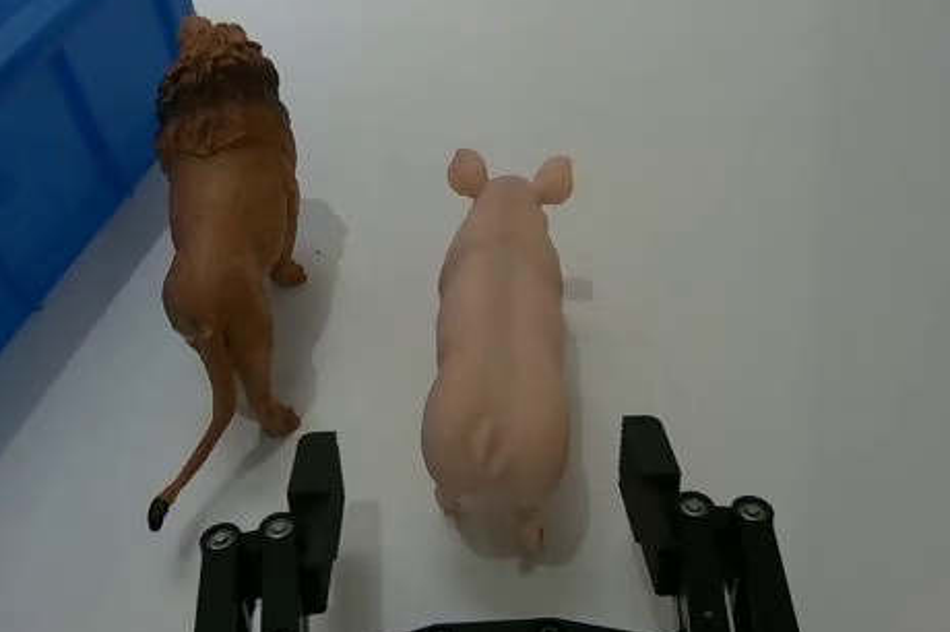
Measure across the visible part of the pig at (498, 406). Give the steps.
Physical size ≈ 8.8 cm
Opposite edges: (489, 537), (514, 176)
Size in the image = √((514 − 489)² + (537 − 176)²) = 362 px
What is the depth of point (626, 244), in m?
0.251
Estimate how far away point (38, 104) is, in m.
0.210
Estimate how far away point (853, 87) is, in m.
0.299
